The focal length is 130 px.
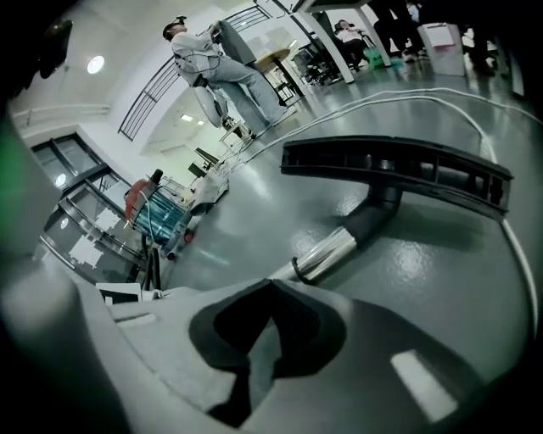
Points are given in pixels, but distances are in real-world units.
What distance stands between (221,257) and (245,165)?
0.599 meters

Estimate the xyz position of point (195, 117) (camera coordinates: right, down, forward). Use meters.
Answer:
(-3.833, -4.849, 4.778)

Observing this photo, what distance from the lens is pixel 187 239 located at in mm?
600

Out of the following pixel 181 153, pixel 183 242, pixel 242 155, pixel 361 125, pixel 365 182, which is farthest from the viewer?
pixel 181 153

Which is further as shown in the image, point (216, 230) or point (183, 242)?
point (183, 242)

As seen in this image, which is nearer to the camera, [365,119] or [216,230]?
[365,119]

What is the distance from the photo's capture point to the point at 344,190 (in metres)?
0.194

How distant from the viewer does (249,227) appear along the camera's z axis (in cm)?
31.3

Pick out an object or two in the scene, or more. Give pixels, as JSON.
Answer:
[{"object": "nozzle", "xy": [400, 170]}]

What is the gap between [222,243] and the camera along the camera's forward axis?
1.161ft

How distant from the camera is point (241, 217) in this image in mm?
372

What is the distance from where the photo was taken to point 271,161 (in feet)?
1.635

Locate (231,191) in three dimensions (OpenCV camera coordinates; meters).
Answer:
(-0.207, -0.116, 0.605)

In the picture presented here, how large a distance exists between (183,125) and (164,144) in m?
1.270

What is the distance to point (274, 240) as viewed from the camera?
0.758 feet

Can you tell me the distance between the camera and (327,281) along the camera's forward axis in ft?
0.437

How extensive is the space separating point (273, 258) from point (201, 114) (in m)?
8.065

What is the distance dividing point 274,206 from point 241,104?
1345 mm
